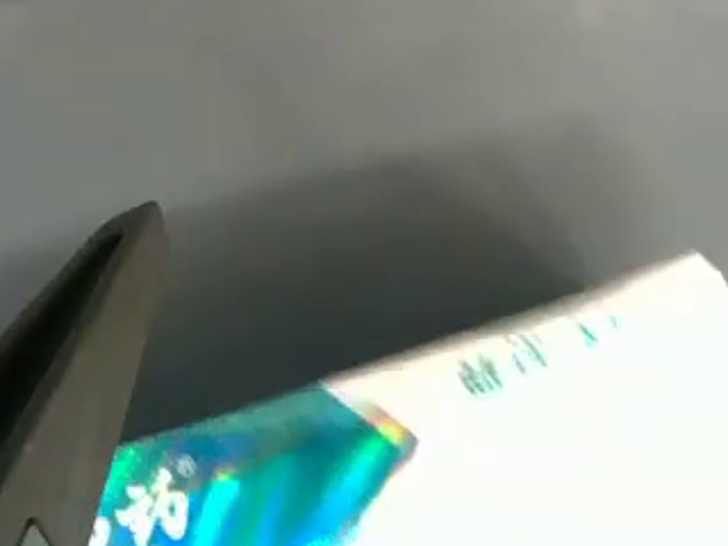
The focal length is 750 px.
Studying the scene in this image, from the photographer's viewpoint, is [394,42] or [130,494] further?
[394,42]

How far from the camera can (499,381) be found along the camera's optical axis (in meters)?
0.165

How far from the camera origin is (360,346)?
222 mm

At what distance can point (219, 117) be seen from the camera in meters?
0.240

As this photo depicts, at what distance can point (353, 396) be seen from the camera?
16.2cm

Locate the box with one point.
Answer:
(588,437)

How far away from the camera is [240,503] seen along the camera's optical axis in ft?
0.502

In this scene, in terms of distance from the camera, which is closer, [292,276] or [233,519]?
[233,519]

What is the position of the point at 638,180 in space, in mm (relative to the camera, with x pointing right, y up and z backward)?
(92, 30, -246)

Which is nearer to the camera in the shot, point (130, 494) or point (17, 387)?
point (17, 387)

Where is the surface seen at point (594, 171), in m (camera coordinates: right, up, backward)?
(0.077, 0.033, -0.246)

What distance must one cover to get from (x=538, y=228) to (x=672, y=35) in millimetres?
97

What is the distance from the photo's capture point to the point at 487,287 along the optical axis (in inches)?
9.09

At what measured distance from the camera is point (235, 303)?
0.222m

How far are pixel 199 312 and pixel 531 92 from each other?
0.432 feet

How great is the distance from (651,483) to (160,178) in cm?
16.9

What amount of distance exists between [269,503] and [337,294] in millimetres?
83

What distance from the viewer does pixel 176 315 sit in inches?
8.63
